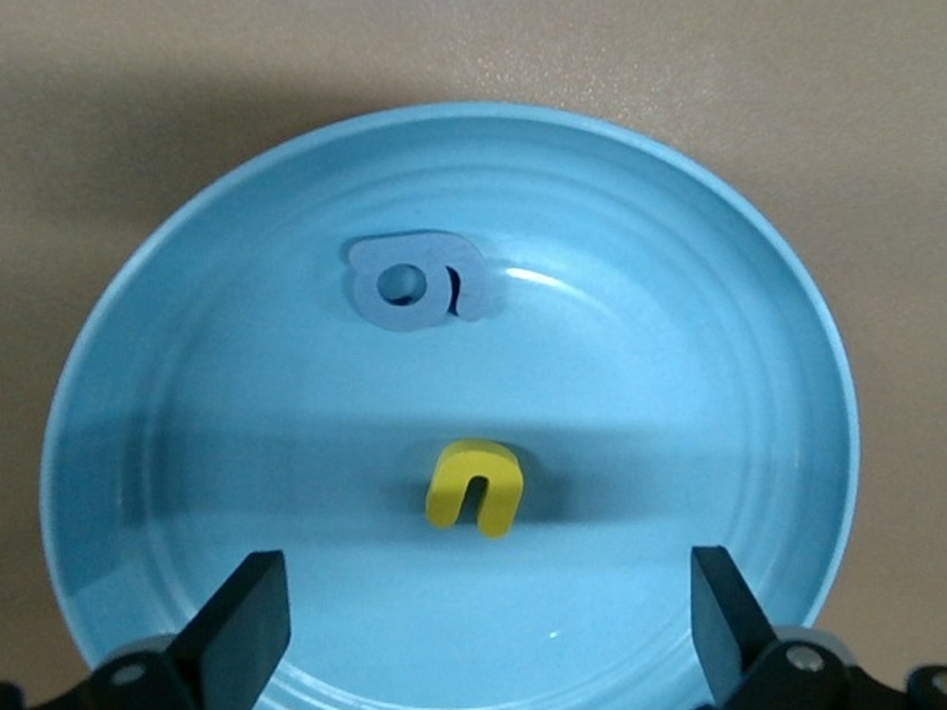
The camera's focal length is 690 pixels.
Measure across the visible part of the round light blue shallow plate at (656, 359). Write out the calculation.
Physical size ~ 18.7 cm
Edge pixels: (52, 416), (856, 416)
Apparent size = 856 - 52 = 804 px
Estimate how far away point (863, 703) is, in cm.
9.9
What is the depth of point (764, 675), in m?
0.10
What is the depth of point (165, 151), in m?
0.16
